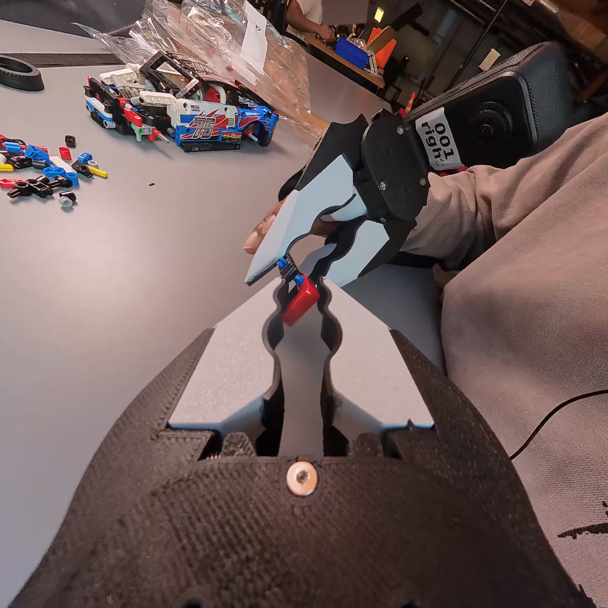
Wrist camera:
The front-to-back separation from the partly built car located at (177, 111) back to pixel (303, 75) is 21.9 cm.
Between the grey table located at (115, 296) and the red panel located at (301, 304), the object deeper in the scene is the grey table.
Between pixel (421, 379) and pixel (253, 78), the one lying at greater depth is pixel (253, 78).
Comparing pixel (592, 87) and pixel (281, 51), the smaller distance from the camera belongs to pixel (281, 51).
